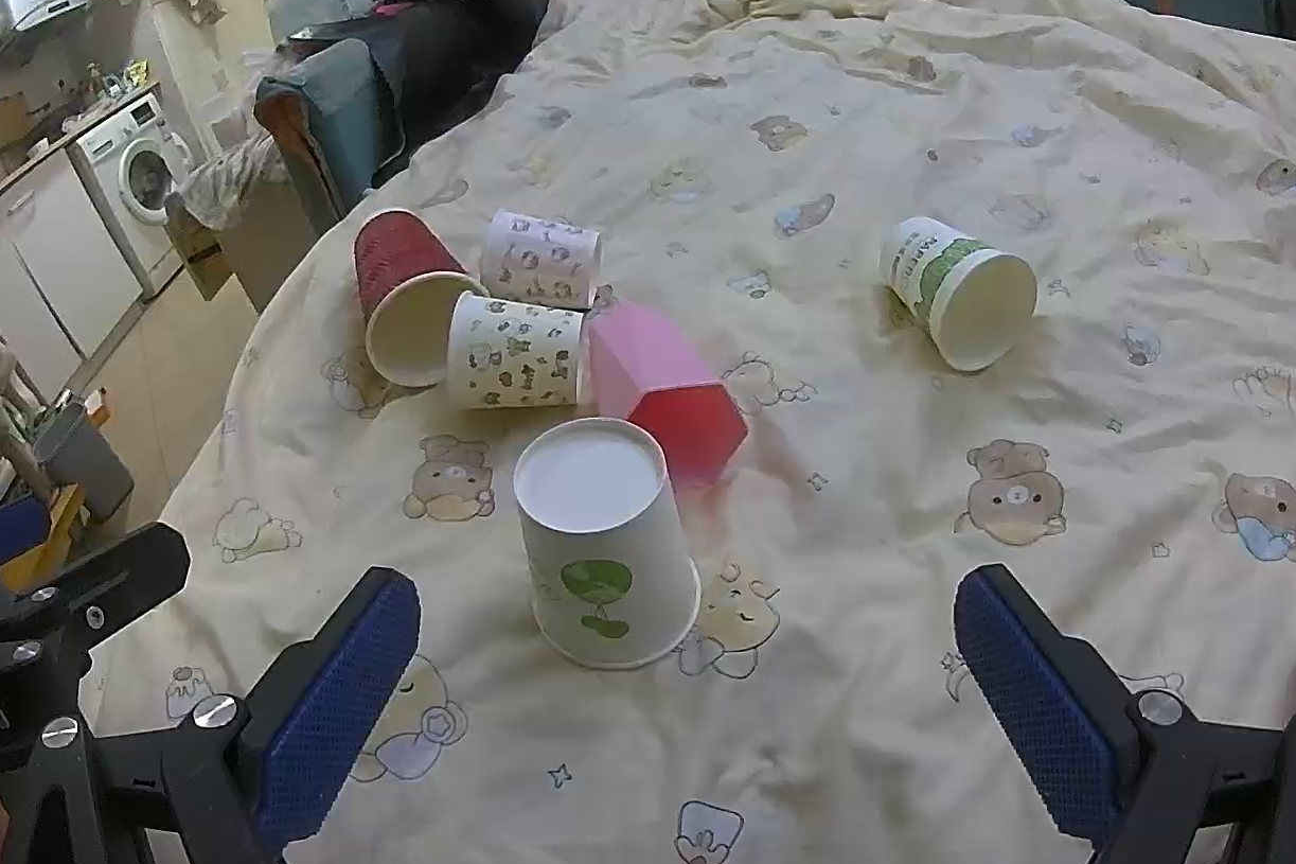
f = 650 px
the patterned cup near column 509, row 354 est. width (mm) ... 73
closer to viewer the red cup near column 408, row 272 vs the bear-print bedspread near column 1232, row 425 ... bear-print bedspread
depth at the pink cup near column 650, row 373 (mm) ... 295
